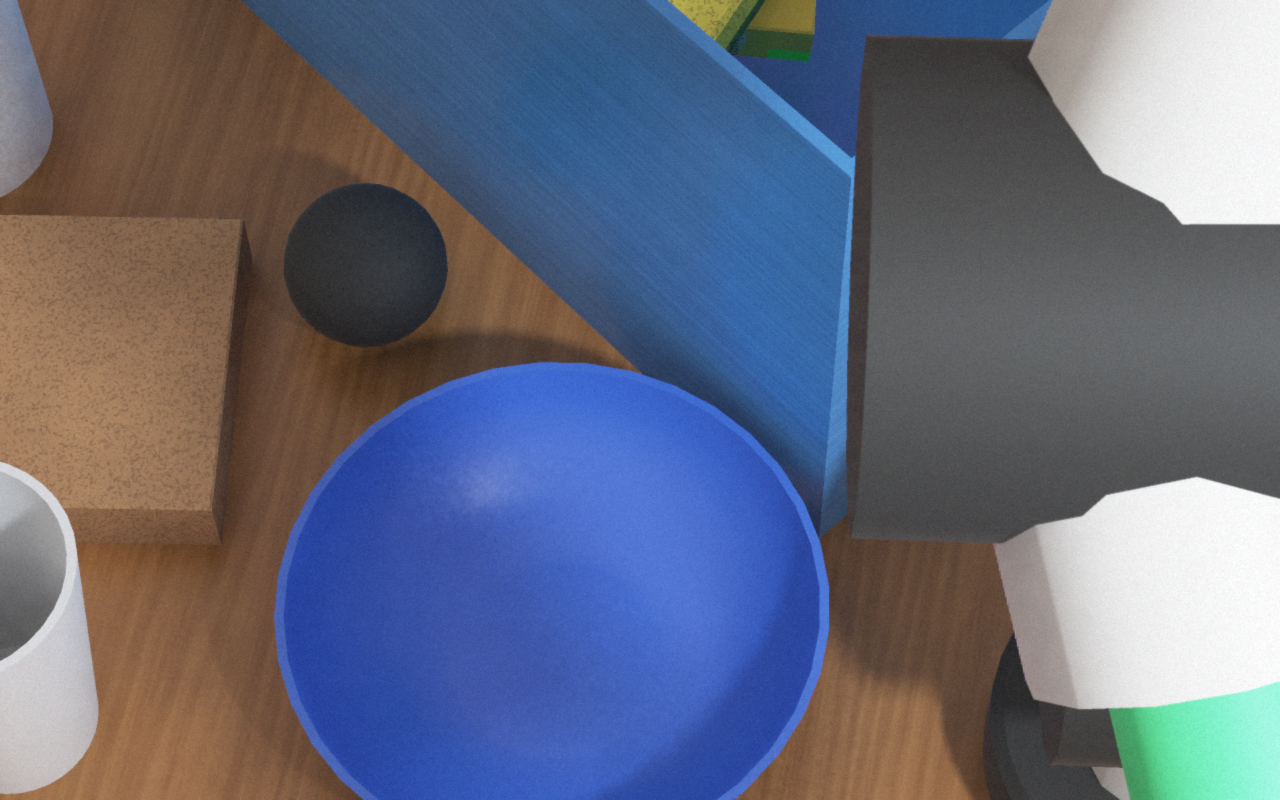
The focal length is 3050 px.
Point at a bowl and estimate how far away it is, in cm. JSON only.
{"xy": [552, 596], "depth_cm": 102.1}
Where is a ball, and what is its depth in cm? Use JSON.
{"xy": [365, 265], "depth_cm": 102.9}
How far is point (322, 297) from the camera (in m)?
1.035
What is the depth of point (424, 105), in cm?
106.8
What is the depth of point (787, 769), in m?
0.994
